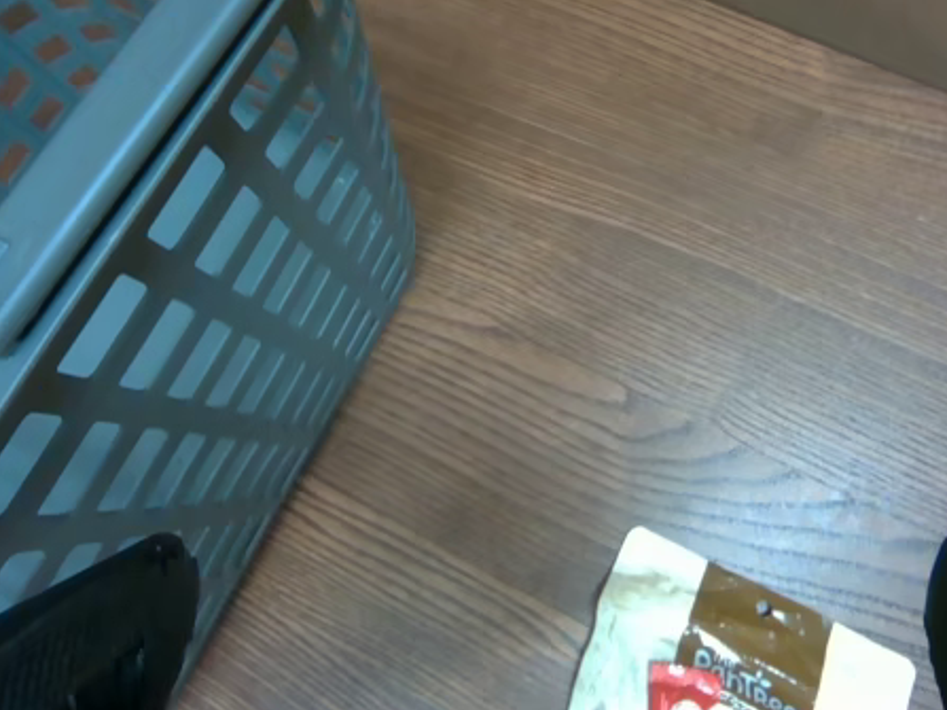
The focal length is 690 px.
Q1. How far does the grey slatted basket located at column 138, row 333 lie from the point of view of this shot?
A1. 17.6cm.

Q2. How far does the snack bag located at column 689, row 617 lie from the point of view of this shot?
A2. 34.9cm.

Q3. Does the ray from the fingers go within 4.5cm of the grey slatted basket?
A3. No.

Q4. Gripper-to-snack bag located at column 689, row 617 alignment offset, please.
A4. 6.9cm right, 21.2cm down.

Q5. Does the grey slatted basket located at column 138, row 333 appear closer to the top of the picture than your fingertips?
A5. Yes.

